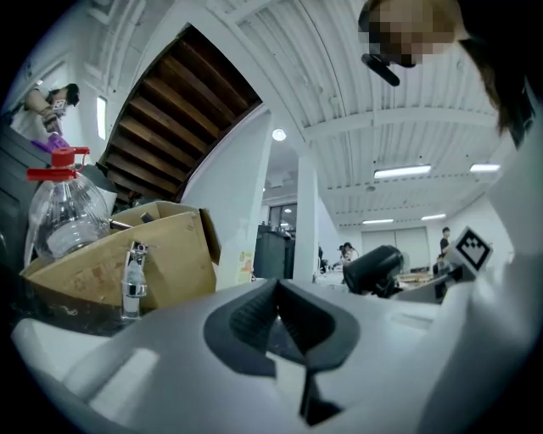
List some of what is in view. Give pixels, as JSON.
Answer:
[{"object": "clear plastic bottle", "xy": [62, 216]}]

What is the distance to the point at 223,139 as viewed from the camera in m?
1.503

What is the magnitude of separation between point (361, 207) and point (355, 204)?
0.315 m

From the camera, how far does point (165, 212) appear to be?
540 mm

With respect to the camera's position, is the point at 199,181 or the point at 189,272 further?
the point at 199,181

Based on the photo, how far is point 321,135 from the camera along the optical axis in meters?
1.625

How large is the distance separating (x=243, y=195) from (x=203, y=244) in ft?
2.414

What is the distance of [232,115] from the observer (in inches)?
53.15

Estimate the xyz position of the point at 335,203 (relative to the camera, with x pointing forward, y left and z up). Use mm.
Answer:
(3983, -2004, 417)

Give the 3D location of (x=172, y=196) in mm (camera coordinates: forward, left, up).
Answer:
(1780, 1698, 337)

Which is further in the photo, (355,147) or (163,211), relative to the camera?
(355,147)

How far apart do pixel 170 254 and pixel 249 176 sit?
3.034 feet

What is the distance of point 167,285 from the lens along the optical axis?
256 millimetres

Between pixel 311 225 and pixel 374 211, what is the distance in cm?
368.1

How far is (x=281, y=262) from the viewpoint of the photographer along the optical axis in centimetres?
131.5

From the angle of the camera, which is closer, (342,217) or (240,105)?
(240,105)

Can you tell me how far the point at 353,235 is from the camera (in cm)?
430.7

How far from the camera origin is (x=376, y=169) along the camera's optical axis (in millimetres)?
2246
